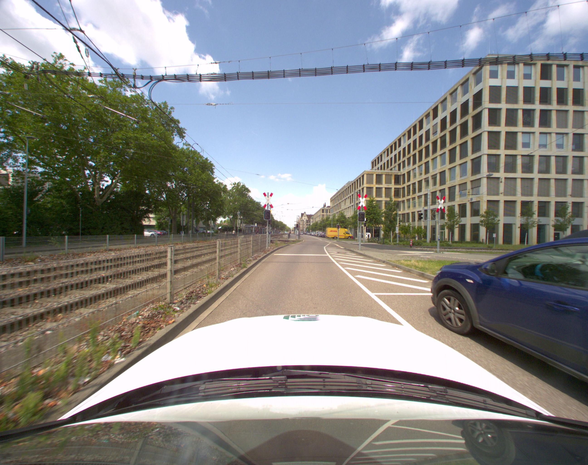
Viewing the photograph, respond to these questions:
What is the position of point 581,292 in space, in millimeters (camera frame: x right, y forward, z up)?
(2476, 1923, -526)

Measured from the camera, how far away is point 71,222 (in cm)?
2251

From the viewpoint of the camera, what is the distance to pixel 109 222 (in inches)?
1028

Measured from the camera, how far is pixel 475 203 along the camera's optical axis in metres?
38.3

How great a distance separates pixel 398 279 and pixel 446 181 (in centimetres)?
4879

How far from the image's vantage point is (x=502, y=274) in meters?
2.64

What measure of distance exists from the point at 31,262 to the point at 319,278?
12.7 metres

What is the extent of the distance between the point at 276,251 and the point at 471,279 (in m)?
13.7

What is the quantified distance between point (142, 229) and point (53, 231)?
12783mm

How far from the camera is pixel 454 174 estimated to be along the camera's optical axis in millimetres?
43994

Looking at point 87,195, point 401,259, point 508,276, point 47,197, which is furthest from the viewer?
point 87,195

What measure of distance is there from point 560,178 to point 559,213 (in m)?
8.55

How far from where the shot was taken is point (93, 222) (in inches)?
938

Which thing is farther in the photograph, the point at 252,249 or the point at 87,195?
the point at 87,195

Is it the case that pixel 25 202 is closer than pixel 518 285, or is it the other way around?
pixel 518 285

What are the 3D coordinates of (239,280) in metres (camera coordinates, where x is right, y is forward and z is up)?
(-1.81, 6.80, -1.49)

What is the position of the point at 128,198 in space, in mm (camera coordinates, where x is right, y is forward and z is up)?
(-23011, 29902, 4382)

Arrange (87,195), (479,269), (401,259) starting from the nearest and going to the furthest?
(479,269) < (401,259) < (87,195)

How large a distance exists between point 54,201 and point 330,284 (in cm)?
3110

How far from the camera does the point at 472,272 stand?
121 inches

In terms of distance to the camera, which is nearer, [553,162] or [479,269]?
[479,269]

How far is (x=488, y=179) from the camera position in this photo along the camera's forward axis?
1408 inches

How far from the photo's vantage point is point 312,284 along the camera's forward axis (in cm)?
629
